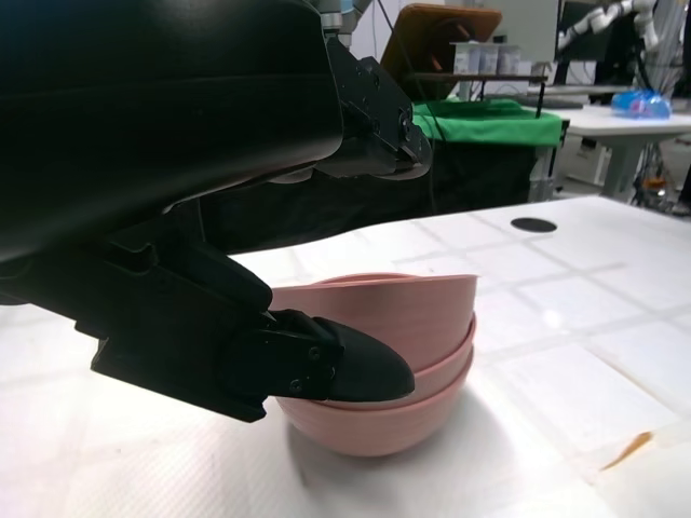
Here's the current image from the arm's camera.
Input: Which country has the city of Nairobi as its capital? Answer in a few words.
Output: Kenya
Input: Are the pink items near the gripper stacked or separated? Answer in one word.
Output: Stacked
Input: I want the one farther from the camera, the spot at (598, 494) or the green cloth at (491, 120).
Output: The green cloth at (491, 120) is further away.
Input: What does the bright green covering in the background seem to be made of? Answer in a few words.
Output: Cloth or fabric
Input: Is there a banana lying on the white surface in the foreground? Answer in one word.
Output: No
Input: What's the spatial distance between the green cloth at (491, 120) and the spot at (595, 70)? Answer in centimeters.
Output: Roughly 223.0 centimeters in a straight line.
